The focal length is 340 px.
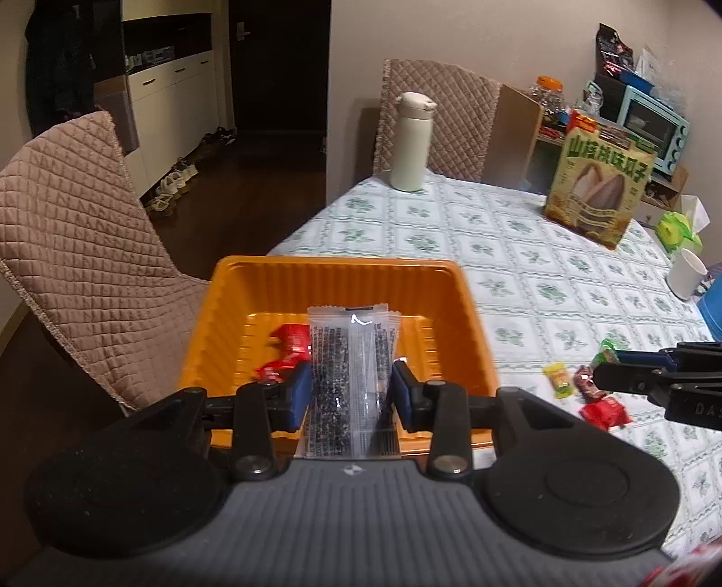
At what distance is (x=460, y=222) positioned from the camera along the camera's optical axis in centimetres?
55.9

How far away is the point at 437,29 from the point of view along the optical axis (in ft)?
3.341

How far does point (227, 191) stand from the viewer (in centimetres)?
207.0

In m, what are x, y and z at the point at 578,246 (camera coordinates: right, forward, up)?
(0.440, 0.545, 0.076)

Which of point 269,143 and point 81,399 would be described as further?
point 269,143

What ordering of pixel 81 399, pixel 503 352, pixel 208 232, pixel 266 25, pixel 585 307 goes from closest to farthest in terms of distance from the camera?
pixel 503 352, pixel 585 307, pixel 81 399, pixel 208 232, pixel 266 25

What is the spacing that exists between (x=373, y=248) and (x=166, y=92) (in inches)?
87.74

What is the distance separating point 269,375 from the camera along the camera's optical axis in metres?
0.309

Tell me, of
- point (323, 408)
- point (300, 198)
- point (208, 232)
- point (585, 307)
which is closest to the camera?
point (323, 408)

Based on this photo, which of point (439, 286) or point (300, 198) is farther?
point (300, 198)

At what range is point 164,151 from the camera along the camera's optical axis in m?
1.962

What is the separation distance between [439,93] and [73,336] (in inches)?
51.28

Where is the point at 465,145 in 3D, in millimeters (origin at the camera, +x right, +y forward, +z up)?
(429, 1151, 533)

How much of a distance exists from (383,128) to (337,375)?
118.9cm

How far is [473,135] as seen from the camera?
1122 millimetres

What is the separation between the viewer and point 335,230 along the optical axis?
518mm

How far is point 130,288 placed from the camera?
2.334 feet

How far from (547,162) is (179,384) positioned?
140.1cm

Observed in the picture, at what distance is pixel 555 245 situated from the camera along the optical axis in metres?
0.538

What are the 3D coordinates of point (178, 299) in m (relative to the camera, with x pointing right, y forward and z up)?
(-0.468, 0.820, -0.036)

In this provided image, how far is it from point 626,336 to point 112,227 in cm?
102.7

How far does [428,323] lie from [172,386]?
576 mm

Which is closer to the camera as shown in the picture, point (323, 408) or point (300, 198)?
point (323, 408)
